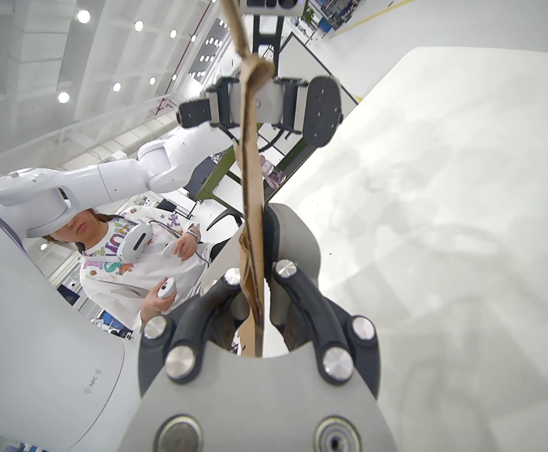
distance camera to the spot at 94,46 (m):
3.00
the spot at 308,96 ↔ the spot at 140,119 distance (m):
6.19
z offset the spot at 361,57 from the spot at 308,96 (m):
1.60
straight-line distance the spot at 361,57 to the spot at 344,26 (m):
1.35
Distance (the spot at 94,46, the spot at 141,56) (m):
1.02
